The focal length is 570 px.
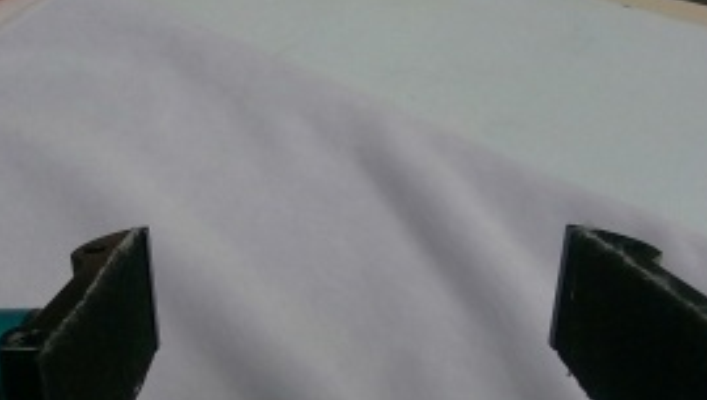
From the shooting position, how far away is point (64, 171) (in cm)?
25.4

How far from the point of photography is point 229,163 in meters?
0.259

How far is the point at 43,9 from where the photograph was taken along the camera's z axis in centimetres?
37.8

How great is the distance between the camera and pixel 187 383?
177 mm

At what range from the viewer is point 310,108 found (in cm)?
29.0

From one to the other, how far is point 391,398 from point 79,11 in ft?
1.106

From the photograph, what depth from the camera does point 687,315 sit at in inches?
2.99

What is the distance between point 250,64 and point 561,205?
18.2 cm

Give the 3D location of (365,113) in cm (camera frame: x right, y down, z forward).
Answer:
(0.5, -4.2, 28.7)

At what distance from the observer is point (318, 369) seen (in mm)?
182

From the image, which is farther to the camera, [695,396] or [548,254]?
[548,254]

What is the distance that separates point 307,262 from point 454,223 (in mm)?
62

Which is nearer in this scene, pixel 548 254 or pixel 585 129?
pixel 548 254

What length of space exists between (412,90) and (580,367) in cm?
22.2

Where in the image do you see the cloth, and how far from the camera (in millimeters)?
[331,320], 197 millimeters

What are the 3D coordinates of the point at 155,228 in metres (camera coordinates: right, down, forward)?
(-0.082, 0.012, 0.228)

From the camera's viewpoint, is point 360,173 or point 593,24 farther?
point 593,24

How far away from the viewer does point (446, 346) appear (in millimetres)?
191
